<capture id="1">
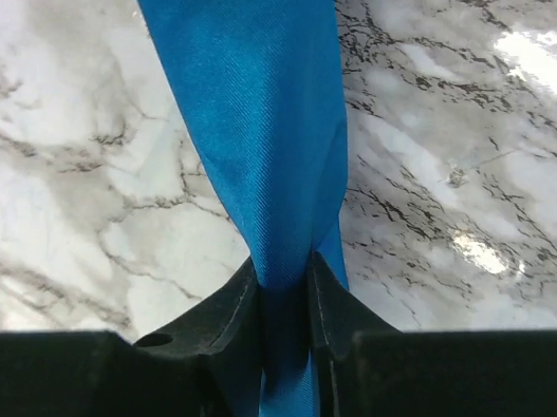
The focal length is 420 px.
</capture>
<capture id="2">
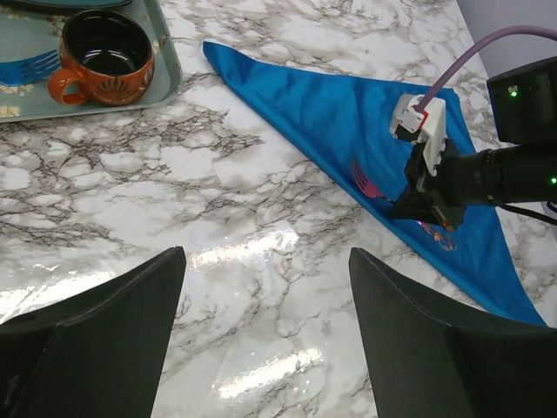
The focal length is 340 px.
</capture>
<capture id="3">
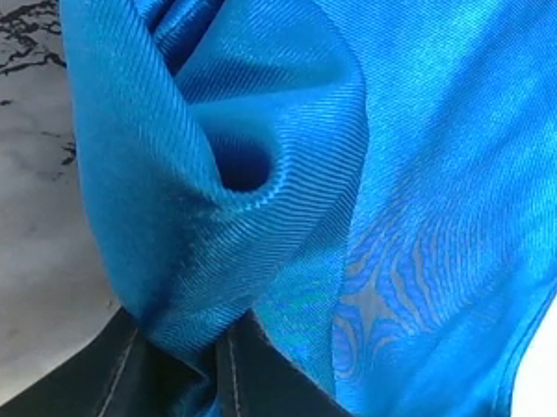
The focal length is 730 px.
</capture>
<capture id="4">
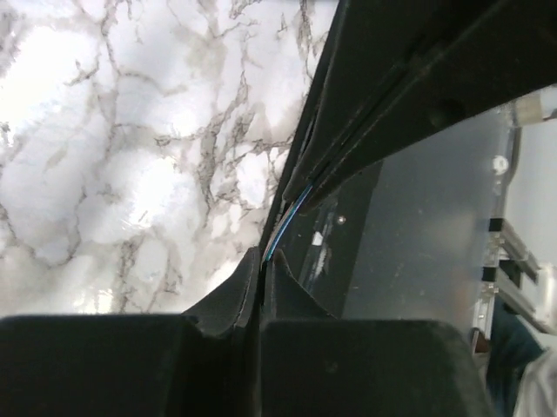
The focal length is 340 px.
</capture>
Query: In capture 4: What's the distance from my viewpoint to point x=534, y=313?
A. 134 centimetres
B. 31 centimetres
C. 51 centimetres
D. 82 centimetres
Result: D. 82 centimetres
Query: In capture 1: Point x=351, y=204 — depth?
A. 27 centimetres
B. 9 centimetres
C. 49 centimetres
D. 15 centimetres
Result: D. 15 centimetres
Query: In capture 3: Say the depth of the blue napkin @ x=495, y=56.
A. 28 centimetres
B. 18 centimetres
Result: B. 18 centimetres
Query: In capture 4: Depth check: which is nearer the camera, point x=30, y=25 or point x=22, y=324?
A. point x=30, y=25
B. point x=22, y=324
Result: B. point x=22, y=324
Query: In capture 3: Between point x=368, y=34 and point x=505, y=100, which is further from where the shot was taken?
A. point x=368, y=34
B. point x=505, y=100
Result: B. point x=505, y=100
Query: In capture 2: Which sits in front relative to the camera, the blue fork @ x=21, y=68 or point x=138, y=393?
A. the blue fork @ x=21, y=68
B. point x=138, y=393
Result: B. point x=138, y=393
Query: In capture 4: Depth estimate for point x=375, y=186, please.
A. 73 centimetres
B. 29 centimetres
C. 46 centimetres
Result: C. 46 centimetres
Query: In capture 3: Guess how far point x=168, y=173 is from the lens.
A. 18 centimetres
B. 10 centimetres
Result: B. 10 centimetres
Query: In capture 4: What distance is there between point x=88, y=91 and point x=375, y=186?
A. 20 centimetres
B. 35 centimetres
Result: B. 35 centimetres
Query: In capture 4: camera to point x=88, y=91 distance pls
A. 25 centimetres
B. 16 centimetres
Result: A. 25 centimetres
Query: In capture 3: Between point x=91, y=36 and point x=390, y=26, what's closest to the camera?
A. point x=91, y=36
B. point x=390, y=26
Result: A. point x=91, y=36
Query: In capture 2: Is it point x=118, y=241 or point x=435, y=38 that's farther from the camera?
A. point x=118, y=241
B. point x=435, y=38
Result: B. point x=435, y=38
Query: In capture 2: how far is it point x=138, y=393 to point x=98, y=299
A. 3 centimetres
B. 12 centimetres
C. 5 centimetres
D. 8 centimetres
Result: A. 3 centimetres
